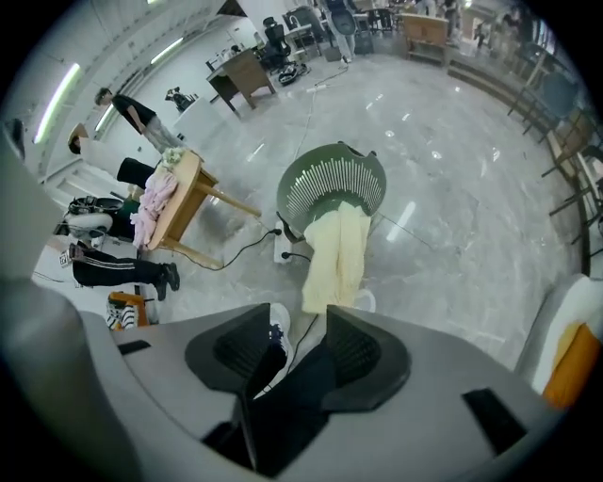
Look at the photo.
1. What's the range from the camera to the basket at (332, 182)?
61 centimetres
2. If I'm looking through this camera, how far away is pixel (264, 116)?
136 centimetres
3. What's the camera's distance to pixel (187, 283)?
103 centimetres
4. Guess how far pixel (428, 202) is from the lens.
54 centimetres
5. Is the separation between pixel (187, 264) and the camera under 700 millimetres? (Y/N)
N
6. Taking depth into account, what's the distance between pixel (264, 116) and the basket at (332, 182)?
150 centimetres
